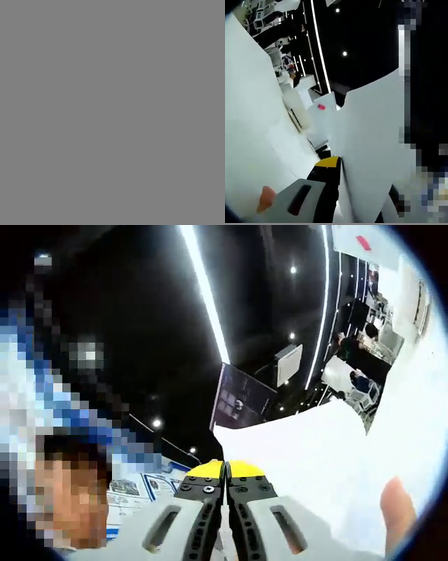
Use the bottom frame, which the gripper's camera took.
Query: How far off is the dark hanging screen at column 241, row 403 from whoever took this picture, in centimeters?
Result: About 87.0 cm.
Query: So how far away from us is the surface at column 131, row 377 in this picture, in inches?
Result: About 74.9 in from the camera.
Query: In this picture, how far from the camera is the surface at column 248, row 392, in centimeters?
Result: Close to 81.3 cm.
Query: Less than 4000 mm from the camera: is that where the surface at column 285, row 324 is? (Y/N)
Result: Y
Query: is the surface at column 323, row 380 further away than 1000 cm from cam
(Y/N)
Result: N
